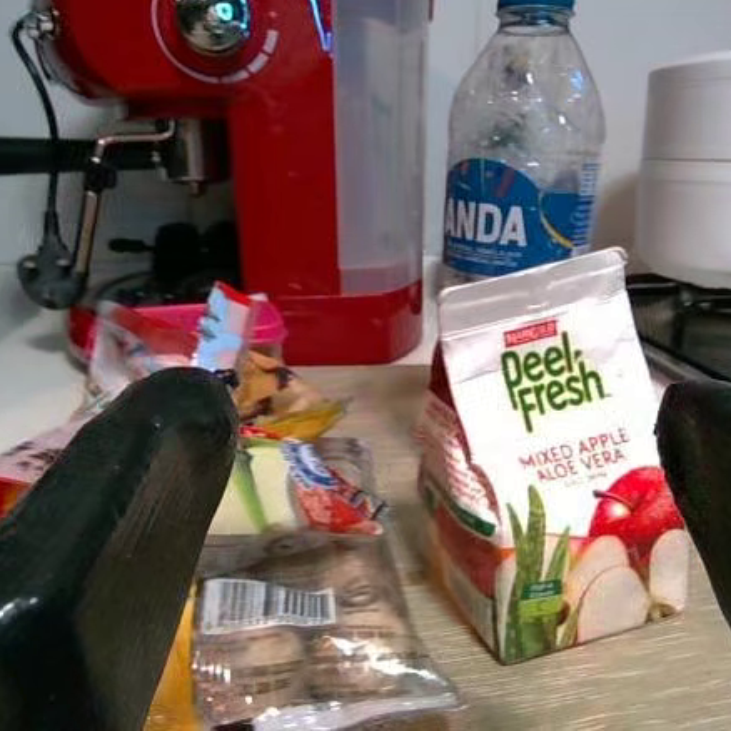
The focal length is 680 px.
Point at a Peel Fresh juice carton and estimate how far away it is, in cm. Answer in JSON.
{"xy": [549, 448], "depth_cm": 20.3}
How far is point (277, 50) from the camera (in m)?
0.407
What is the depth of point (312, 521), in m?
0.186
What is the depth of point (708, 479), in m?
0.087
